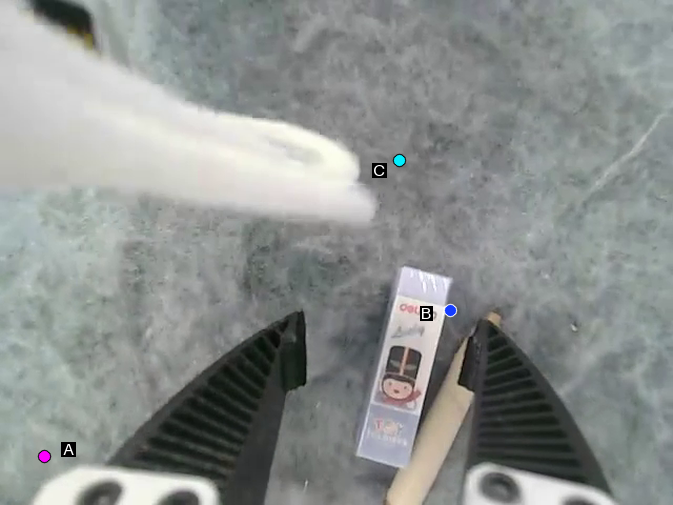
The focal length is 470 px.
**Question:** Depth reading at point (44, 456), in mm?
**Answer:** About 166 millimeters.

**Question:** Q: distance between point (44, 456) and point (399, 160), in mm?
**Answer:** About 161 millimeters.

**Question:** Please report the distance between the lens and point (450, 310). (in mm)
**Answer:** About 159 millimeters.

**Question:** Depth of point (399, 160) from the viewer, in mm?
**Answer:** About 163 millimeters.

